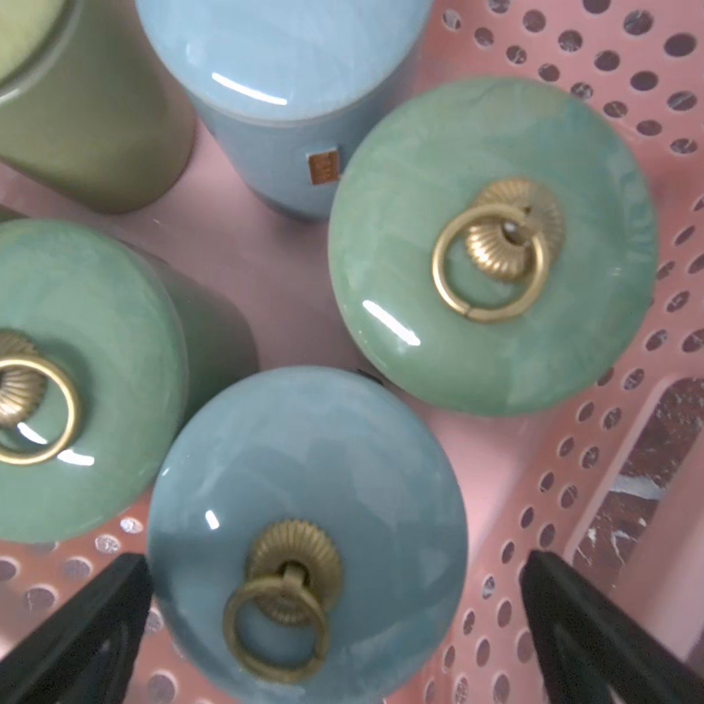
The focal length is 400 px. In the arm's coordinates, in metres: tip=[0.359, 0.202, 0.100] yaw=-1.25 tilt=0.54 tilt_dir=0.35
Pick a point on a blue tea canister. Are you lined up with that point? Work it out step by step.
Blue tea canister: at (304, 488)
Spot straight below the gripper: (337, 572)
Gap right in the picture ≈ -0.008 m
Gap up in the picture ≈ 0.021 m
Picture right, in the arm's axes = (cos(yaw), sin(yaw)) = (cos(-1.25), sin(-1.25)) = (0.315, -0.949)
Picture up, in the arm's axes = (-sin(yaw), cos(yaw)) = (0.949, 0.315)
Move = gap right * picture right + gap up * picture up = -0.008 * (0.315, -0.949) + 0.021 * (0.949, 0.315) = (0.017, 0.014) m
New position = tip + move = (0.359, 0.202) + (0.017, 0.014) = (0.376, 0.216) m
Length of the move = sqrt(0.017^2 + 0.014^2) = 0.022 m
Lined up (within 0.02 m)? 0.022 >= 0.02, so no
